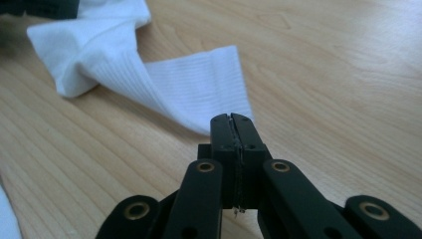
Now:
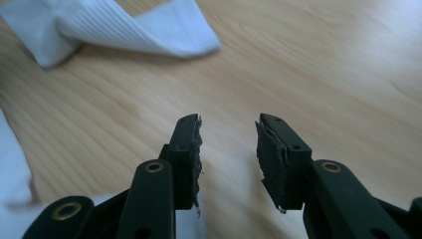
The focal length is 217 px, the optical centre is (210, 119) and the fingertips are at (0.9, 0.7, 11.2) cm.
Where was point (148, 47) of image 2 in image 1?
[159, 110]
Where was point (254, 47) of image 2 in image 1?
[275, 95]
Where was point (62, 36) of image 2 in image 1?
[82, 77]
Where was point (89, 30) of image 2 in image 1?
[109, 82]
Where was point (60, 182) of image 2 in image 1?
out of view
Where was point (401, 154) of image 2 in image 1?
out of view
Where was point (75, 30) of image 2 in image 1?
[95, 77]
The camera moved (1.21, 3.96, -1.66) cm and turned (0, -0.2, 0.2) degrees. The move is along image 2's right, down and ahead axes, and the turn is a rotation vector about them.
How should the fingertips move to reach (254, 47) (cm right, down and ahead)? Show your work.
Same point in image 1: (275, 95)
Lens distortion: small
Without the rotation = (275, 95) rotated by (0, 0.2, -0.2) degrees = (276, 95)
Disparity in y = 95 - 47 = 48 px
Pixels from centre = 95 - 119 = -24 px
Depth = (focal length · move down - pixels from centre · move ahead) / disparity = (217 · 3.96 - (-24) · (-1.66)) / 48 = (859.32 - 39.84) / 48 = 819.48 / 48 = 17.1 cm
Right of the camera = (x - centre x) · depth / focal length = (254 - 210) · 17.1 / 217 = 3.5 cm
Down from the camera = (y - centre y) · depth / focal length = (47 - 119) · 17.1 / 217 = -5.7 cm
From the fingertips = (right, down, depth) - fingertips = (3.5, -5.7, 17.1) - (0.9, 0.7, 11.2) = (2.6, -6.4, 5.9) cm
Would closing now pinch that exact spot? no
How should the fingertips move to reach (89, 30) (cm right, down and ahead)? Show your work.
Same point in image 1: (109, 82)
Lens distortion: small
Without the rotation = (109, 82) rotated by (0, 0.2, -0.2) degrees = (110, 82)
Disparity in y = 82 - 30 = 52 px
Pixels from centre = 82 - 119 = -37 px
Depth = (focal length · move down - pixels from centre · move ahead) / disparity = (217 · 3.96 - (-37) · (-1.66)) / 52 = (859.32 - 61.42) / 52 = 797.9 / 52 = 15.3 cm
Right of the camera ≈ -8.7 cm
Down from the camera ≈ -6.3 cm
From the fingertips = (right, down, depth) - fingertips = (-8.7, -6.3, 15.3) - (0.9, 0.7, 11.2) = (-9.6, -7.0, 4.1) cm
Would closing now pinch that exact spot? no
